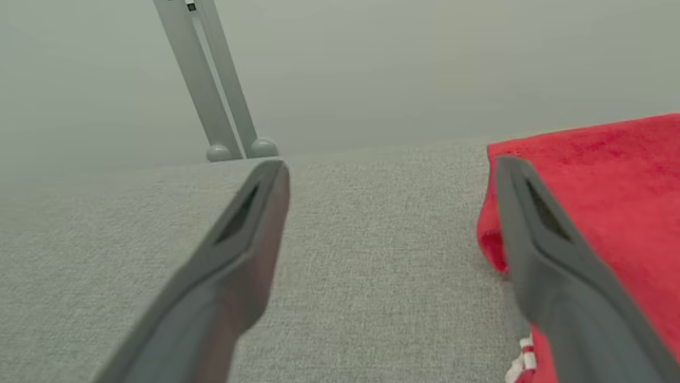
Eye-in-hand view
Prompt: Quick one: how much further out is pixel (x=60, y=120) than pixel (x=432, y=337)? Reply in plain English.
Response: Depth difference is 572 millimetres.

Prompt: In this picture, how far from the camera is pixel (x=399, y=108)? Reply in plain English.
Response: I'd estimate 743 millimetres.

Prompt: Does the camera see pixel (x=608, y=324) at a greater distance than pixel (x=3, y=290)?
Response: Nope.

